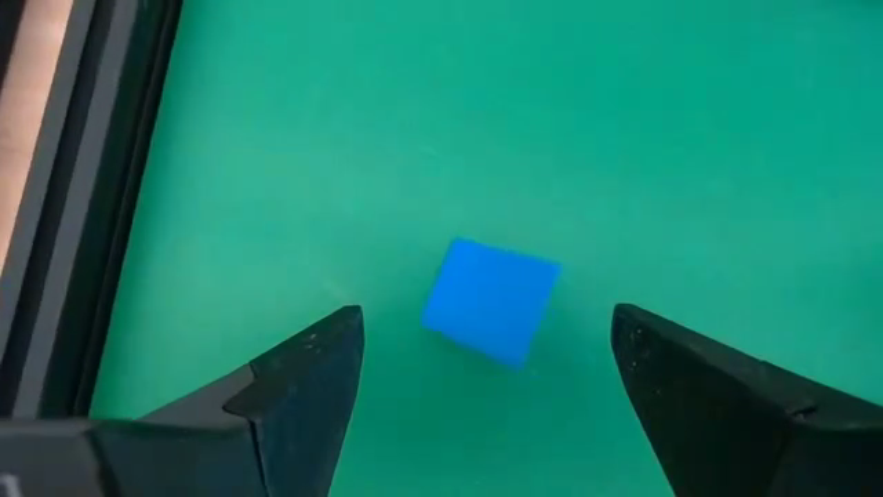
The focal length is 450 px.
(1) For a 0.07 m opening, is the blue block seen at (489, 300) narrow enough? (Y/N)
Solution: Y
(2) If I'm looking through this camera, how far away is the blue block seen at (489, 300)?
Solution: ~0.130 m
